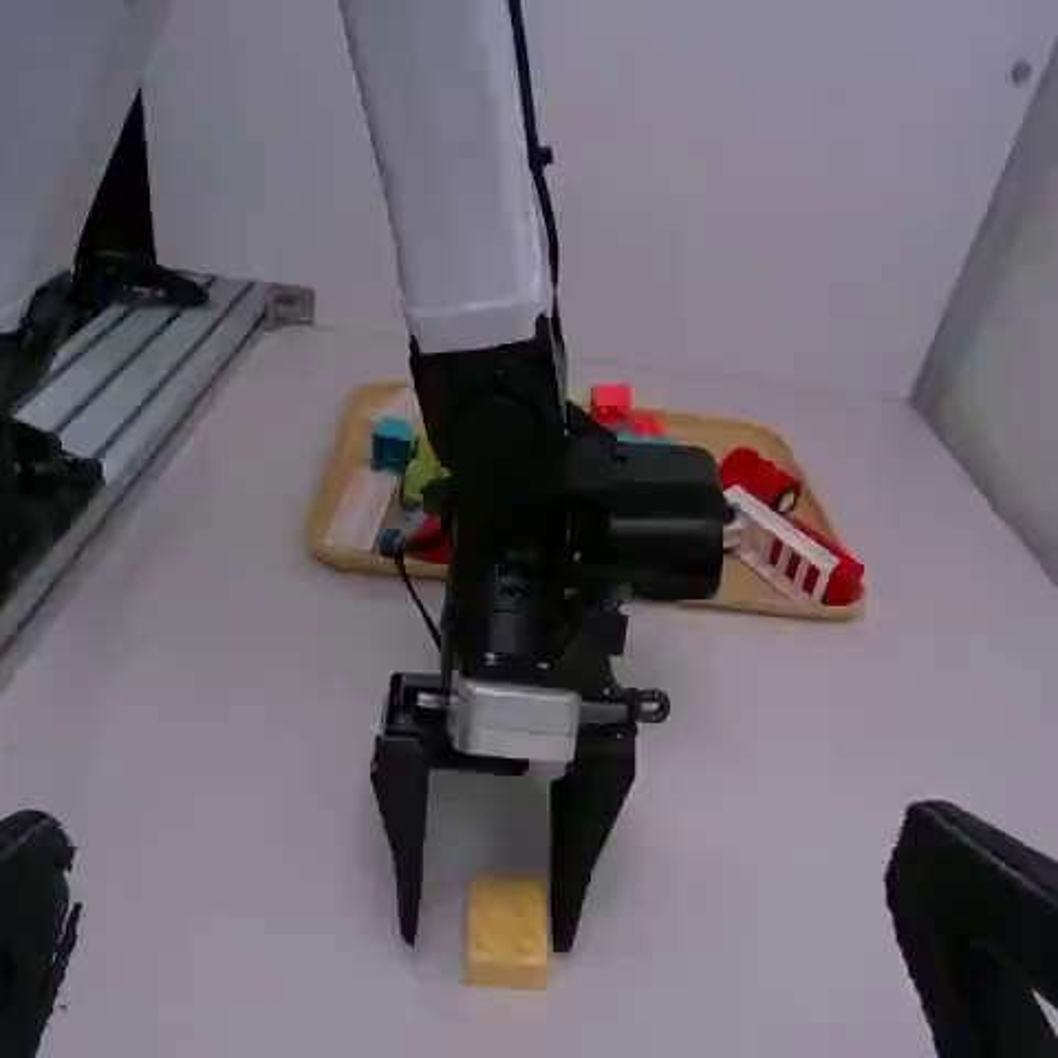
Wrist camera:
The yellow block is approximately 3.2 cm in width.
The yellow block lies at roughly 35.4 cm from the camera.
